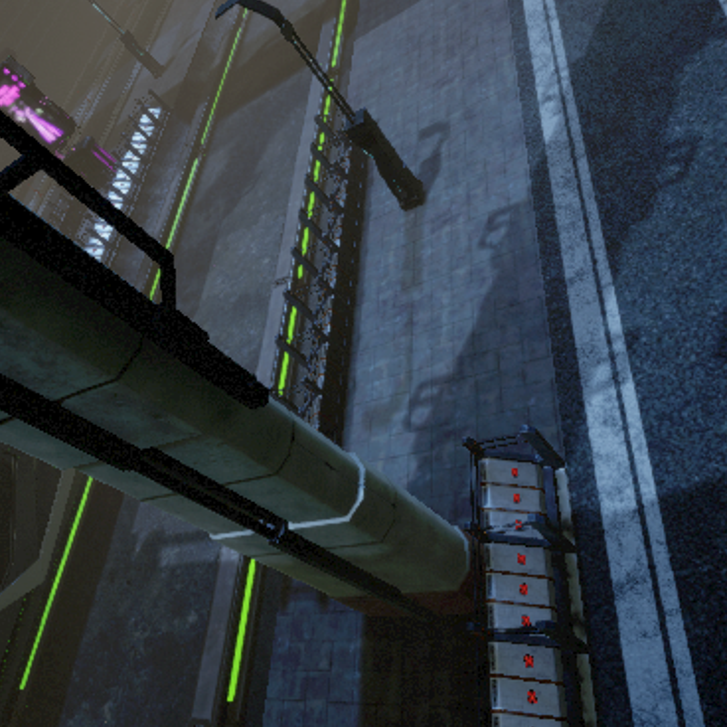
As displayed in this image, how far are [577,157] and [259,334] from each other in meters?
8.87

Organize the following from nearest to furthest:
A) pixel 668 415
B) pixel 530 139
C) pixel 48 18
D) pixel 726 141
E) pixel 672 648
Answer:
pixel 672 648 → pixel 668 415 → pixel 726 141 → pixel 530 139 → pixel 48 18

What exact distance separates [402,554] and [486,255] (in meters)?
6.94

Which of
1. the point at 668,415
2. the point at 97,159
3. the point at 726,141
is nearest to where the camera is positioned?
the point at 668,415

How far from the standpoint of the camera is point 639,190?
36.5 feet

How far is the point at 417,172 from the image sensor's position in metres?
14.8

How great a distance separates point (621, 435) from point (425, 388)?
3.43 meters

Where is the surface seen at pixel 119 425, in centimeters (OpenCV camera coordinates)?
(-196, 49, 492)

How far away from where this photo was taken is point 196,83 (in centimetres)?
2868

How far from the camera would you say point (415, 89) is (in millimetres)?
16755

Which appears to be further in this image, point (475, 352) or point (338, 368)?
point (338, 368)

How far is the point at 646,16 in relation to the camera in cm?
1326

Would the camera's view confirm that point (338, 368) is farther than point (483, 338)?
Yes

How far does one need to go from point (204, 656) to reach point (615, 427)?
26.8ft

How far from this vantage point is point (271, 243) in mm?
18909

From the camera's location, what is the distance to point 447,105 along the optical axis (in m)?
15.6

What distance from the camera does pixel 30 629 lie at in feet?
46.5

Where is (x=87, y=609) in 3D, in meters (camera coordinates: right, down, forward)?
(-6.71, 5.93, 15.06)

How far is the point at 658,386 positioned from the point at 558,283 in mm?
2616

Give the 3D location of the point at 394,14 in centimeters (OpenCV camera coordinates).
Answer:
(91, -1107, 1973)

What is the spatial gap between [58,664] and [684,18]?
1940 centimetres

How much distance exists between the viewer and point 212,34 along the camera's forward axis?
30.9 metres

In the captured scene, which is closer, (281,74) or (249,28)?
(281,74)
